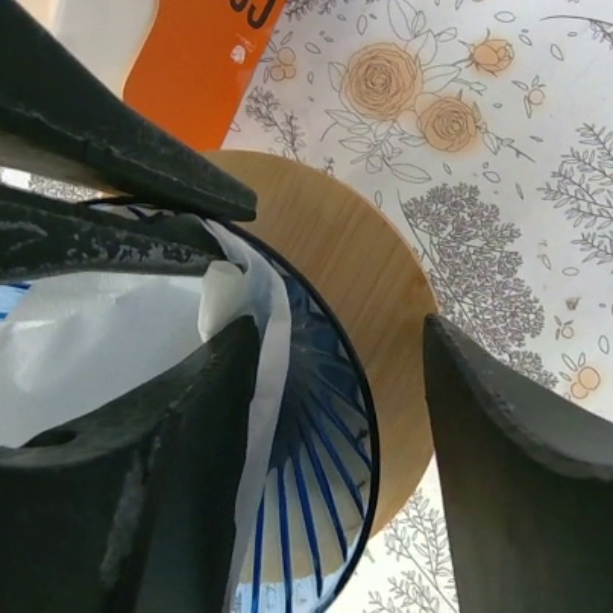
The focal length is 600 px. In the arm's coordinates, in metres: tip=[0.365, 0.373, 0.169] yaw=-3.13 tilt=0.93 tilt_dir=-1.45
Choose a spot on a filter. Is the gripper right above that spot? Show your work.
Filter: at (67, 342)
Spot straight below the gripper: (337, 332)
Gap right in the picture ≈ -0.055 m
Gap up in the picture ≈ 0.000 m
Picture right, in the arm's axes = (cos(yaw), sin(yaw)) = (cos(-3.13), sin(-3.13)) = (-1.000, -0.012)
Picture up, in the arm's axes = (-sin(yaw), cos(yaw)) = (0.012, -1.000)
Move = gap right * picture right + gap up * picture up = -0.055 * (-1.000, -0.012) + 0.000 * (0.012, -1.000) = (0.055, 0.001) m
New position = tip + move = (0.365, 0.373) + (0.055, 0.001) = (0.420, 0.374) m
Length of the move = sqrt(0.055^2 + 0.001^2) = 0.055 m
Lined up (within 0.02 m)? 0.055 >= 0.02, so no
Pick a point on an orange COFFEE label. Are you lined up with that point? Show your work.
Orange COFFEE label: at (210, 12)
Spot straight below the gripper: (337, 332)
Gap right in the picture ≈ -0.070 m
Gap up in the picture ≈ 0.130 m
Picture right, in the arm's axes = (cos(yaw), sin(yaw)) = (cos(-3.13), sin(-3.13)) = (-1.000, -0.012)
Picture up, in the arm's axes = (-sin(yaw), cos(yaw)) = (0.012, -1.000)
Move = gap right * picture right + gap up * picture up = -0.070 * (-1.000, -0.012) + 0.130 * (0.012, -1.000) = (0.072, -0.129) m
New position = tip + move = (0.365, 0.373) + (0.072, -0.129) = (0.437, 0.244) m
Length of the move = sqrt(0.072^2 + (-0.129)^2) = 0.148 m
Lined up (within 0.02 m)? 0.148 >= 0.02, so no
